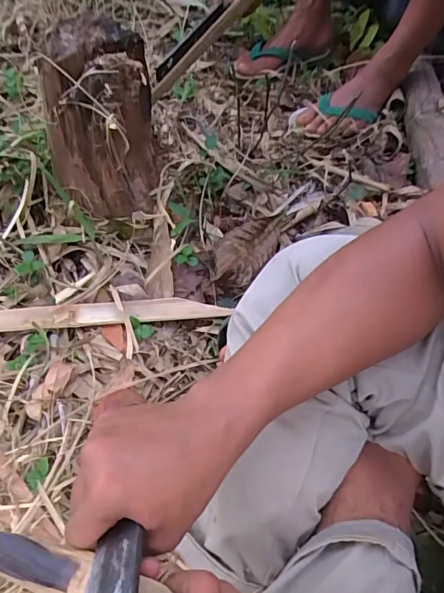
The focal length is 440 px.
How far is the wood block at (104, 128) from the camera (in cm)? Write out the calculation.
Endpoints: (85, 12), (116, 218)
Real span ≈ 28.1 cm
Span in the image = √((116 - 85)² + (218 - 12)²) = 208 px
Distance = focal length × real span / span in the image = 440 × 28.1 / 208 = 59.4 cm
